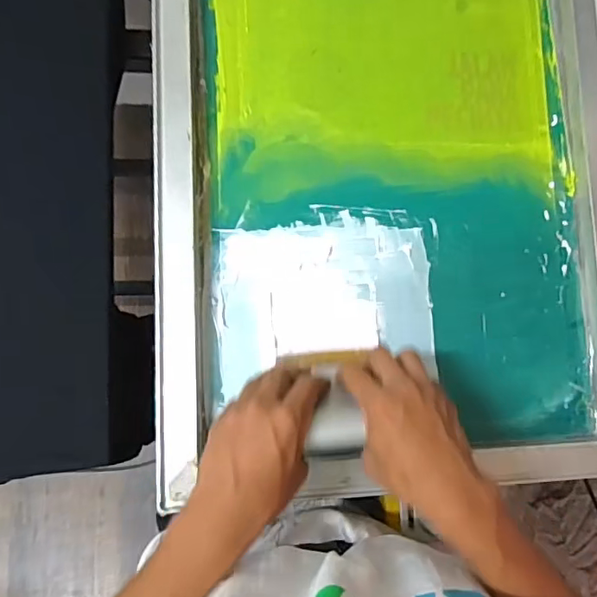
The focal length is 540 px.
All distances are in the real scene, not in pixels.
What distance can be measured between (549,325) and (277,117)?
1.150ft

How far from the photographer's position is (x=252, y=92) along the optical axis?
55.9cm

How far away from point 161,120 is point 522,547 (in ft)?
1.552

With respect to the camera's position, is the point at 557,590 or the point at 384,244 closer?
the point at 557,590

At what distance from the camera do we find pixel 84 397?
628 mm

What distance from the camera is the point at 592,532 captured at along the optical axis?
2.270 ft

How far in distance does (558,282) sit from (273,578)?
404 mm

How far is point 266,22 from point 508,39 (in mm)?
263

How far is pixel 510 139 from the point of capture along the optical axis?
56.3 cm

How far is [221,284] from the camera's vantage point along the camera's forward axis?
20.61 inches

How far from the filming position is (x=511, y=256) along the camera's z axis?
1.786 ft

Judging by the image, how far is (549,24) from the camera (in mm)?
587

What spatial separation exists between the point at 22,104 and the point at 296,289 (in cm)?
35.0

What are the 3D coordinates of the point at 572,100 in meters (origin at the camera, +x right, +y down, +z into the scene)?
(0.297, -0.211, 0.564)

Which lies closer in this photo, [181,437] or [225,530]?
[225,530]

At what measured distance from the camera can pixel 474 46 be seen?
58.3cm

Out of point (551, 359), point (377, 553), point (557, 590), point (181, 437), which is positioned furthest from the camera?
point (551, 359)

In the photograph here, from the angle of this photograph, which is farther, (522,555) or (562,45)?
(562,45)

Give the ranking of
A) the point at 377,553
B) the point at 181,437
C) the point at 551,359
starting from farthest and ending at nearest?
1. the point at 551,359
2. the point at 181,437
3. the point at 377,553

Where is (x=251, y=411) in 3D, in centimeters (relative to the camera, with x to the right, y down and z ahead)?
(-3.1, 8.1, 37.9)

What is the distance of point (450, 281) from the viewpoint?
0.536 meters

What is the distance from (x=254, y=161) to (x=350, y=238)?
122 mm

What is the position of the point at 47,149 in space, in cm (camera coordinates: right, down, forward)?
(-26.7, -15.9, 61.7)
